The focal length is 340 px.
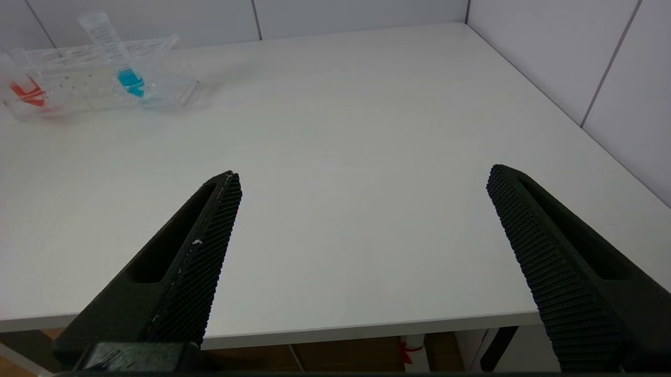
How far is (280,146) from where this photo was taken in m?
0.414

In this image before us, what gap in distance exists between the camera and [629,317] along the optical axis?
0.066m

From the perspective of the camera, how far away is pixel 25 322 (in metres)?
0.267

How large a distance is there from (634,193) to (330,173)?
0.292 m

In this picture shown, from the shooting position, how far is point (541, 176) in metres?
0.345

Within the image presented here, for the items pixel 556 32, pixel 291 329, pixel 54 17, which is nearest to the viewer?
pixel 291 329

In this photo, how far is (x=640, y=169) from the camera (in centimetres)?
33.7

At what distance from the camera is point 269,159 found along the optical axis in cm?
39.5

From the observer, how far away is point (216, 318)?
0.258m

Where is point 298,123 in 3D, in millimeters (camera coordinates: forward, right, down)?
(448, -53, -91)

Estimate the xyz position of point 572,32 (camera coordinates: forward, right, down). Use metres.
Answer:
(0.404, 0.280, -0.192)

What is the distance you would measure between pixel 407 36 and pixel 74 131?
57.2 centimetres

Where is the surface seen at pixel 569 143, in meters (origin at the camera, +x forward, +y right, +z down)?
(0.382, 0.261, -0.056)

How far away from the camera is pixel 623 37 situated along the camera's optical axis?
338mm

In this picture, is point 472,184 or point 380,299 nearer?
point 380,299

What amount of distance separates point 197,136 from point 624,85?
48.3 centimetres

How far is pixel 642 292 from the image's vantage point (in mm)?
72

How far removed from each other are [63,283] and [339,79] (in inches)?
16.78

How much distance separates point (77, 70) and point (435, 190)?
0.531 m

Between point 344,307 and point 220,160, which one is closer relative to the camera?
point 344,307

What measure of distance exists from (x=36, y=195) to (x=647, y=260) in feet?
1.918

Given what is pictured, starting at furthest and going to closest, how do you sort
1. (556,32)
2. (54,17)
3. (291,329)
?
(54,17), (556,32), (291,329)

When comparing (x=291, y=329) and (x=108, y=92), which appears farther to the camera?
(x=108, y=92)
